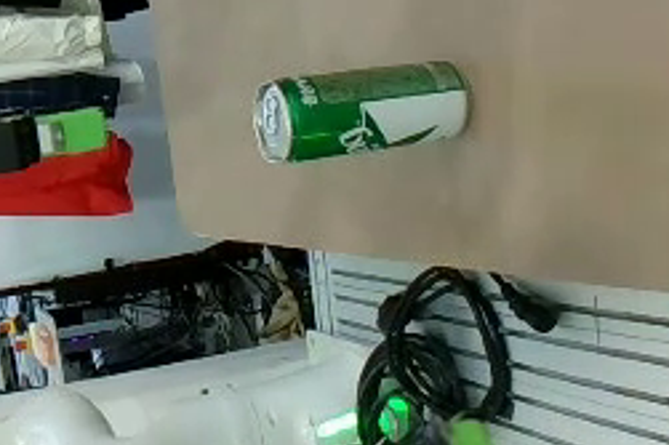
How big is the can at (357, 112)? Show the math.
Real span ≈ 14.0 cm
Edges: (253, 125), (468, 100)
Span in pixels = sqrt((468 - 253)^2 + (125 - 100)^2) = 216 px
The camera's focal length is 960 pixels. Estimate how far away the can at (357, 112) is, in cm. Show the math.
Depth = focal length * real span / span in pixels = 960 * 14.0 / 216 = 62.2 cm
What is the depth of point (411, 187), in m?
0.684
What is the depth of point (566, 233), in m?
0.526
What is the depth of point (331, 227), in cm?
81.4
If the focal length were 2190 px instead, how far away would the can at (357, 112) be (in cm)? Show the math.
Depth = focal length * real span / span in pixels = 2190 * 14.0 / 216 = 141.9 cm
